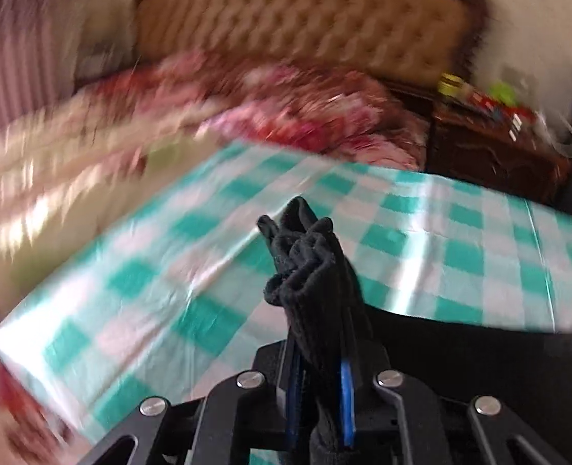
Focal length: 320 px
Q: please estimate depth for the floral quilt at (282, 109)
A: 85.7 centimetres.
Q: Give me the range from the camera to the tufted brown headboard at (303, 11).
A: 124.7 centimetres.
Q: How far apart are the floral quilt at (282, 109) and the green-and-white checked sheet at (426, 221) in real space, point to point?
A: 58.5 centimetres.
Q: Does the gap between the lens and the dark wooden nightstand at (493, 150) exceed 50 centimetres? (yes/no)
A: Yes.
